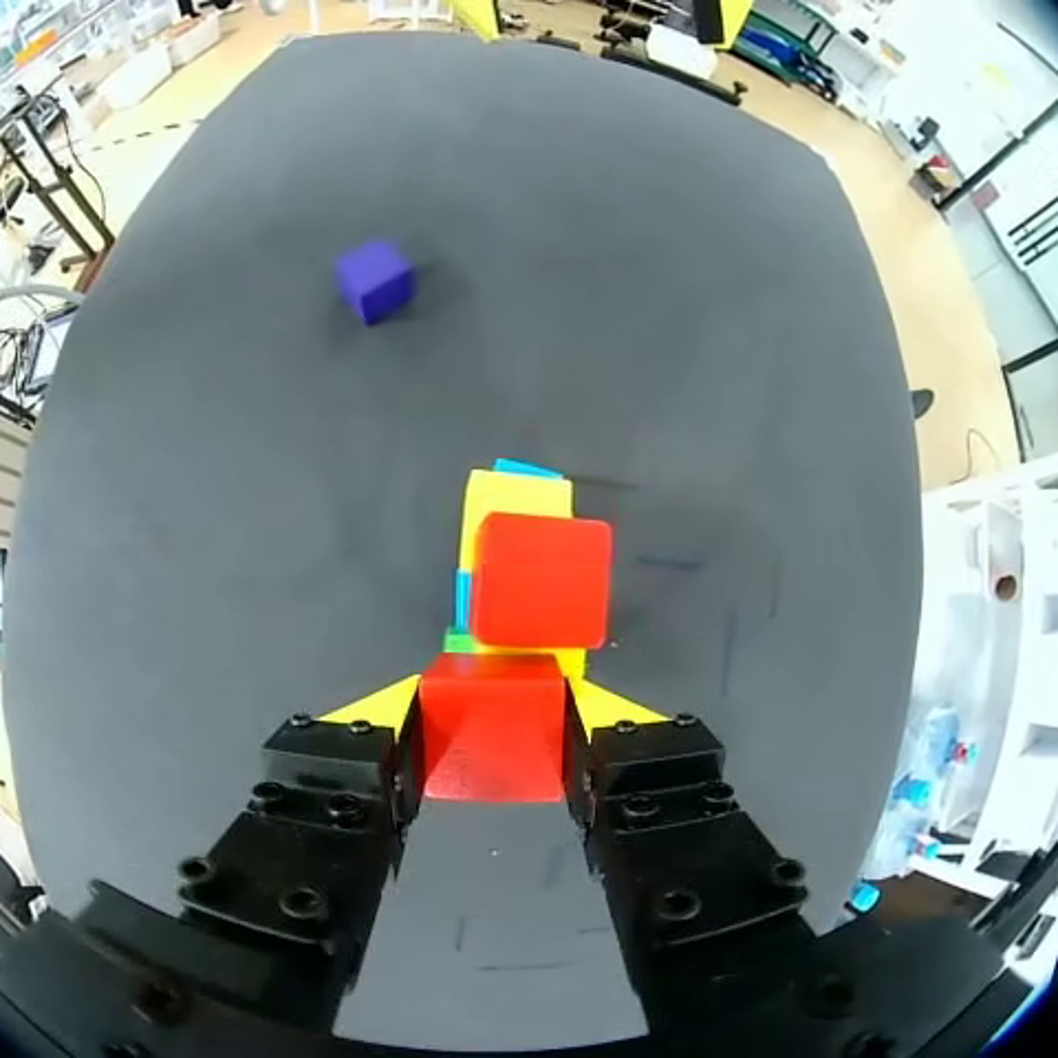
Suppose someone stood far beyond both objects, looking straight back toward the camera. Which would be nearer to them, the purple cube located at (x=375, y=274) or the small red plastic cube located at (x=543, y=567)?
Answer: the purple cube
If a cursor that belongs on the purple cube located at (x=375, y=274) sat on the small red plastic cube located at (x=543, y=567) instead, which way would it be off, left or right?
Answer: right
If detections are sorted by top-left-origin y in descending order, which comes first, the purple cube located at (x=375, y=274) or the small red plastic cube located at (x=543, y=567)?
Answer: the small red plastic cube
If the picture were rotated 90 degrees clockwise, would the small red plastic cube located at (x=543, y=567) appear below or above the purple cube located at (x=375, y=274)?
Answer: below
